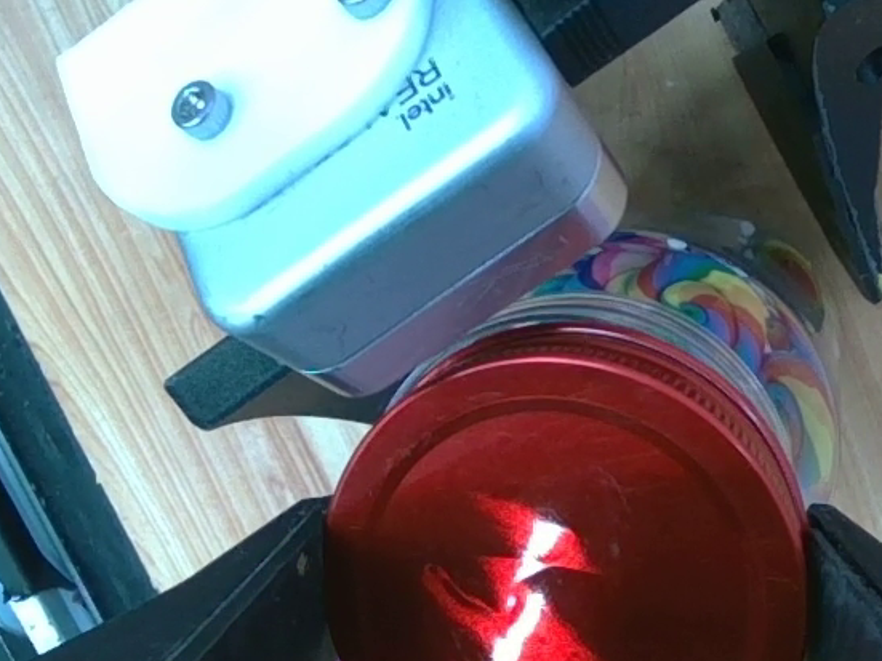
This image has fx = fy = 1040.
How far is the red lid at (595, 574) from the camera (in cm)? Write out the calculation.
Physical span ~ 6.0 cm
Edge pixels: (326, 586), (804, 566)
Span in pixels = sqrt((804 - 326)**2 + (586 - 566)**2) = 478 px
Distance = focal length * physical span / span in pixels = 1040 * 6.0 / 478 = 13.1 cm
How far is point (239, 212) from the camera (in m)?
0.106
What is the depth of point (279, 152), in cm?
10.3
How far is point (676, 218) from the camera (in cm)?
26.0
